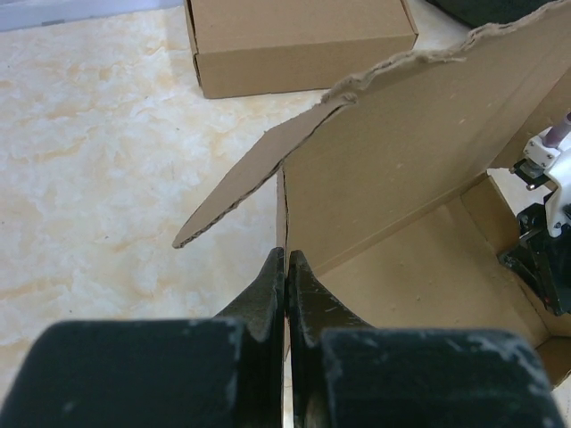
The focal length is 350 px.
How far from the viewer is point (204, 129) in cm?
40.7

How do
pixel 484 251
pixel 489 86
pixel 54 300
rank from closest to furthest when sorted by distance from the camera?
pixel 489 86
pixel 54 300
pixel 484 251

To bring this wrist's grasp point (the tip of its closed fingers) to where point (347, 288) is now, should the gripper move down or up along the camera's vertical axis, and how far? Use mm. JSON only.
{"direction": "down", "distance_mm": 56}

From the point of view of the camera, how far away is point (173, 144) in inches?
15.62

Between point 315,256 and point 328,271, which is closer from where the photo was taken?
point 315,256

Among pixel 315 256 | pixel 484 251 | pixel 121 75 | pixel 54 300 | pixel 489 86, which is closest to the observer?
pixel 489 86

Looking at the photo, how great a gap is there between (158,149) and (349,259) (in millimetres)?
245

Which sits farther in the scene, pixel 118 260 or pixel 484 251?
pixel 484 251

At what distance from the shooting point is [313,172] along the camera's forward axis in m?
0.17

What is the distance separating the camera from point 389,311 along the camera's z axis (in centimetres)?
35.3

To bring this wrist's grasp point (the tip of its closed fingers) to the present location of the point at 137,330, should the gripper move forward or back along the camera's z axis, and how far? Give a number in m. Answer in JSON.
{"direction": "back", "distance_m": 0.116}

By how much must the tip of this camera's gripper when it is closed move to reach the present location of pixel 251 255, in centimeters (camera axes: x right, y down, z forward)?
(-4.1, 2.4, 21.5)

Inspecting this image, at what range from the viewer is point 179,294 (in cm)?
34.5

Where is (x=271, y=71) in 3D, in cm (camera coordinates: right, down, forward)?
(-2.1, -16.5, 40.0)

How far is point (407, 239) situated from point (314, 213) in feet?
0.67

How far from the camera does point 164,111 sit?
16.10 inches

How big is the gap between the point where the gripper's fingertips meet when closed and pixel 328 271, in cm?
21.4

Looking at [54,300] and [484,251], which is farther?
[484,251]

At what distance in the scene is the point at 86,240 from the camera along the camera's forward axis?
0.35 m

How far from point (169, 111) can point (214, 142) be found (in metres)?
0.07

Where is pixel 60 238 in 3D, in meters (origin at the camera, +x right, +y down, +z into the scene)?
(-0.233, 0.024, 0.350)

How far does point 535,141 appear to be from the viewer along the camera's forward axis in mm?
247

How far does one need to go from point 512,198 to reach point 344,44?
271 millimetres

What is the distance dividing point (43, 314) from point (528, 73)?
43.5 centimetres

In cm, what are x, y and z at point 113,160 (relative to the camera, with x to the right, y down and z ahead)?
(-19.5, -5.9, 38.3)

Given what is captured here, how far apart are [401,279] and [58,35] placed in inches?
19.82

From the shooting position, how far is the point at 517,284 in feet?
1.22
